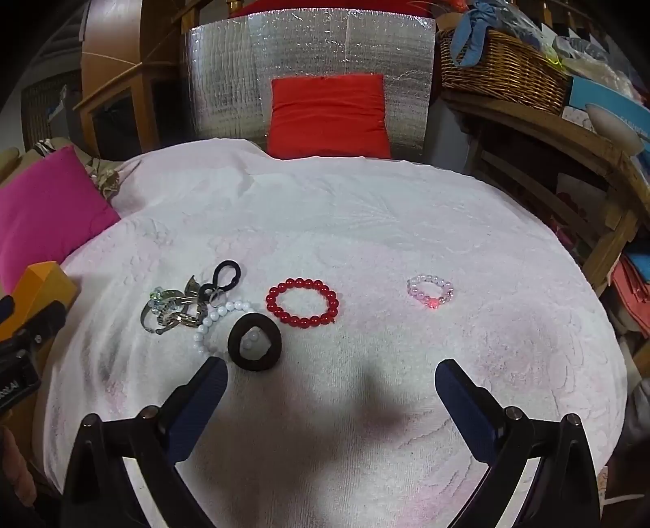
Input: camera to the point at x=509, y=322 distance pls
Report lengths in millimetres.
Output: Approx. 213mm.
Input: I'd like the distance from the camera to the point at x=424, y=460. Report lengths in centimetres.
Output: Approx. 13.3cm.
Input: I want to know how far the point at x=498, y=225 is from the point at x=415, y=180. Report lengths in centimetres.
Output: Approx. 20.6cm.
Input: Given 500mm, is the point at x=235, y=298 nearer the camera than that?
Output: Yes.
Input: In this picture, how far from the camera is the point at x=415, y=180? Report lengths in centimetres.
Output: Approx. 48.0cm.
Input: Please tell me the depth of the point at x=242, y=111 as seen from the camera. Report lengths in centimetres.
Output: Approx. 79.5cm.
